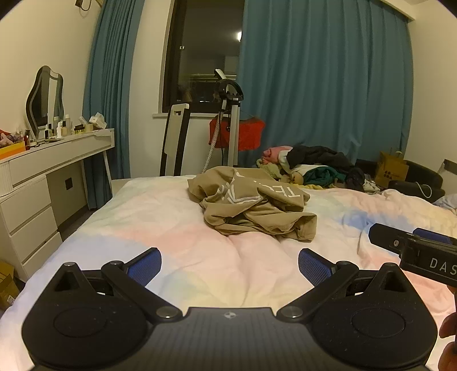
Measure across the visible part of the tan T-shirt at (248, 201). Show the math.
Real span ≈ 27.9 cm
Edges: (197, 198), (304, 206)
Span in pixels = √((304 − 197)² + (206 − 198)²) = 107 px
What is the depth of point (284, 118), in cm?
161.4
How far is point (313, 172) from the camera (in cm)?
129.2
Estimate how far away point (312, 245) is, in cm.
44.1
